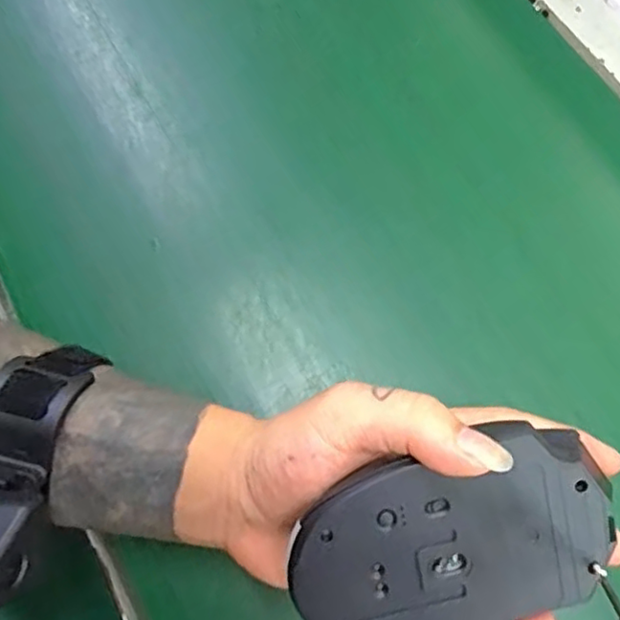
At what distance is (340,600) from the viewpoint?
0.745 feet

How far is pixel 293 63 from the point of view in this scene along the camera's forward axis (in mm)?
413

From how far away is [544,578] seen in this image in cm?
22.5

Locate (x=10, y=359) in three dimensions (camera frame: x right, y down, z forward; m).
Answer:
(-0.126, 0.018, 0.282)

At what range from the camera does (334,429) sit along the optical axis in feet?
0.729

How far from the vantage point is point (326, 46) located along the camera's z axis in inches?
16.23

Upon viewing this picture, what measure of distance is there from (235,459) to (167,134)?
0.746ft

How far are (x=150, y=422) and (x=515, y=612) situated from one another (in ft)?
0.510

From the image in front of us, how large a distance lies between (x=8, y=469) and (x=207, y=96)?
0.257 meters

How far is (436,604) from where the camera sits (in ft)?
0.746

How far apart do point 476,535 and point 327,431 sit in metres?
0.063

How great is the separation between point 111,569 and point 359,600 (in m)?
0.145

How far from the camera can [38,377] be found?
27.3cm

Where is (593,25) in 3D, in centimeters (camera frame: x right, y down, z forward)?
(20.9, -20.9, 39.9)

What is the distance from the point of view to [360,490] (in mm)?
219

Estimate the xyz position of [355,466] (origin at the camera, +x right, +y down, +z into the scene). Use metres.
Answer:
(0.018, 0.054, 0.230)

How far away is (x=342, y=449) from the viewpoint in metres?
0.224

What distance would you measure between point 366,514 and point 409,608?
0.038 meters
